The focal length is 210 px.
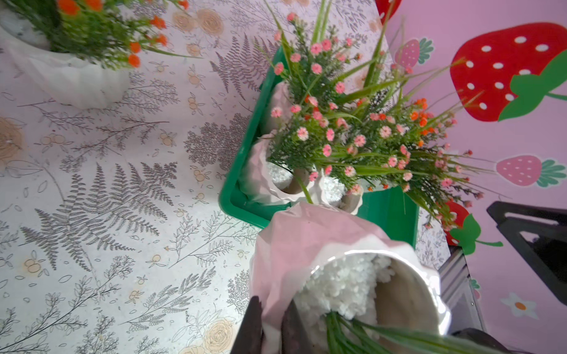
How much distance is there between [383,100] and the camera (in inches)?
9.79

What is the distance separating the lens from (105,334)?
0.680ft

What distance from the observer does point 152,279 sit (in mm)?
236

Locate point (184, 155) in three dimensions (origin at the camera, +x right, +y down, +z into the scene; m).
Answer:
(-0.133, -0.027, 0.273)

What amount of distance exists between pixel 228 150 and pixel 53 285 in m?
0.232

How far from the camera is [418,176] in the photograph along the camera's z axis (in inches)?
11.19

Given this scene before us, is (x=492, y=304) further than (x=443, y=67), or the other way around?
(x=492, y=304)

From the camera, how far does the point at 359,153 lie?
0.728 ft

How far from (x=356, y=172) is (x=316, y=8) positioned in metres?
0.393

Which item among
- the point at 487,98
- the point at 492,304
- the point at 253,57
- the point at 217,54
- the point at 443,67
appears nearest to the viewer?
the point at 217,54

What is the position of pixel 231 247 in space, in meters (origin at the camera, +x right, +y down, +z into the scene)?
(-0.075, 0.094, 0.288)

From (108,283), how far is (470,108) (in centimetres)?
74.6

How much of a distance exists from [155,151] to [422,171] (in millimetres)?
351

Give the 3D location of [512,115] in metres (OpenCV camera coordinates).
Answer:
(0.484, -0.121, 0.465)

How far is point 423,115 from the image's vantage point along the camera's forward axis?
10.15 inches

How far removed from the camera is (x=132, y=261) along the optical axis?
0.751ft

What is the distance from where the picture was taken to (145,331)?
0.224 m

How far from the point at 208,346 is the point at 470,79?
709mm

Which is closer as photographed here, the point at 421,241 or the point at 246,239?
the point at 246,239

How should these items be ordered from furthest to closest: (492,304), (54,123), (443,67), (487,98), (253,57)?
(492,304) → (443,67) → (487,98) → (253,57) → (54,123)

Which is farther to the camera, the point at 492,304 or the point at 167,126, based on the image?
the point at 492,304

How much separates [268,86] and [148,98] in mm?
155

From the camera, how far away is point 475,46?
481 mm
